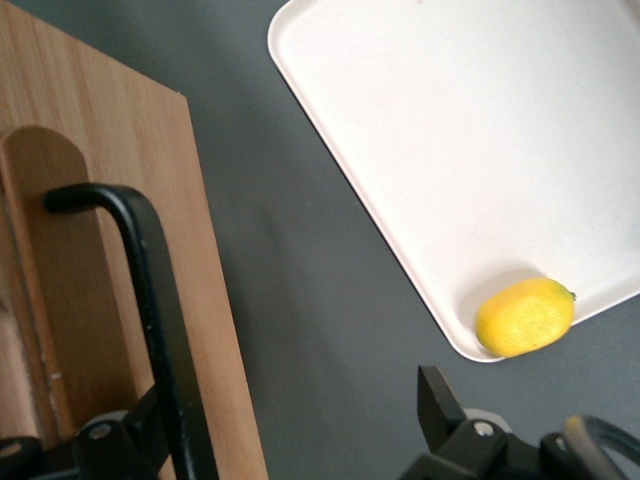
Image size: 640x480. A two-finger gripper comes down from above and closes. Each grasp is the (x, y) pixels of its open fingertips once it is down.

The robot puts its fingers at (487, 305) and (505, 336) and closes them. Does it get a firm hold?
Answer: No

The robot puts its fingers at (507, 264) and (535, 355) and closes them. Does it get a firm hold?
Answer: Yes

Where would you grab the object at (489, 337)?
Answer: [[466, 316], [577, 304]]

